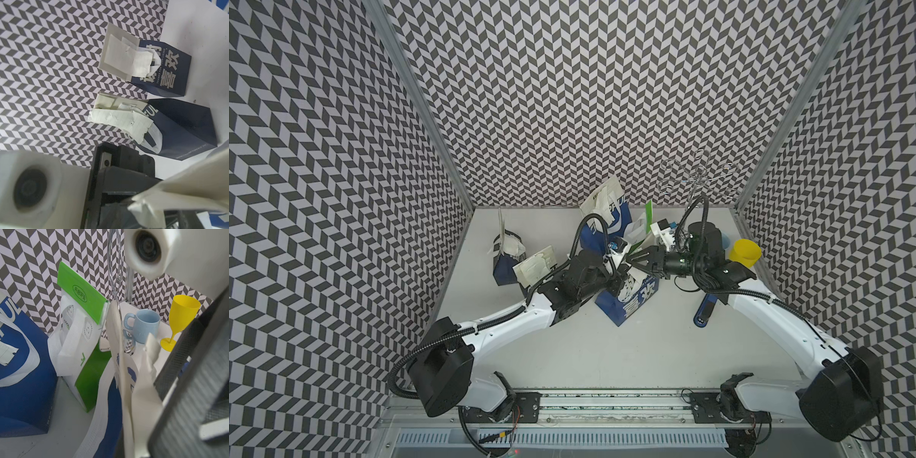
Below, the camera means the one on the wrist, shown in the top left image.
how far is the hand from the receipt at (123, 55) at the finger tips Something like 37.1 cm.
